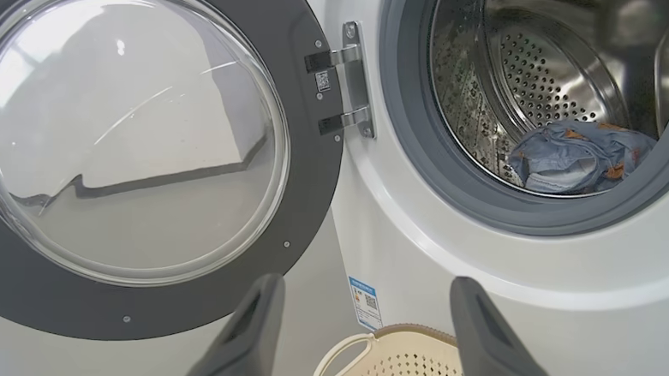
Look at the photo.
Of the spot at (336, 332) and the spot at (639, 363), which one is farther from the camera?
spot at (336, 332)
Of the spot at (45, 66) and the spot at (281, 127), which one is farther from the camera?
spot at (281, 127)
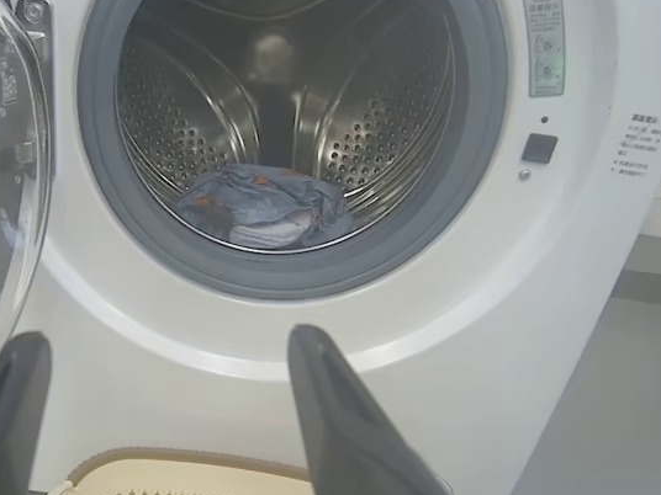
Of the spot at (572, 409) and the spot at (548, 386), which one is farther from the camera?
spot at (572, 409)
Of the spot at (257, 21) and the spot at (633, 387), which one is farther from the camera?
spot at (633, 387)
